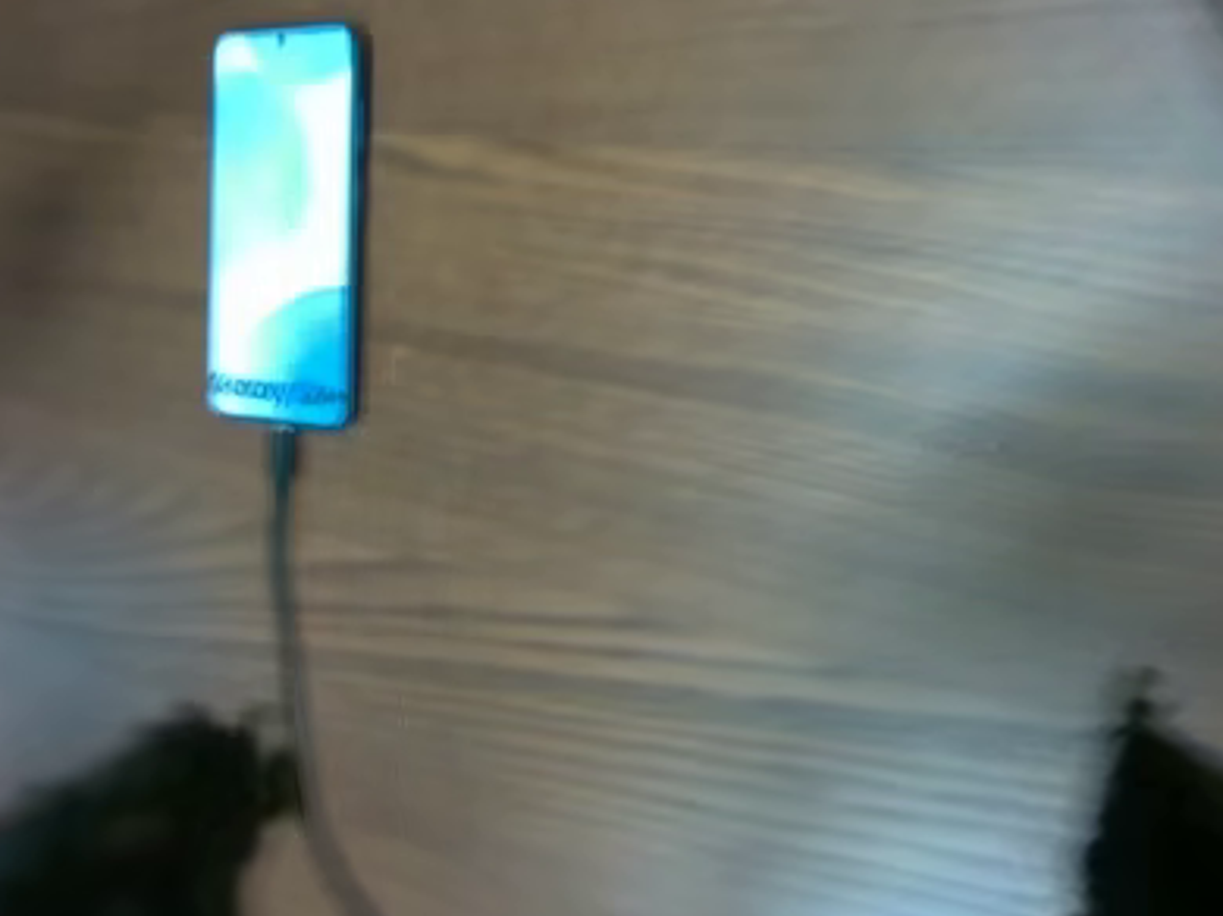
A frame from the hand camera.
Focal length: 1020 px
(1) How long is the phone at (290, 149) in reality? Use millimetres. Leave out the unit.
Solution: 159
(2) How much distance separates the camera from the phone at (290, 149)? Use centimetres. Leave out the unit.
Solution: 41
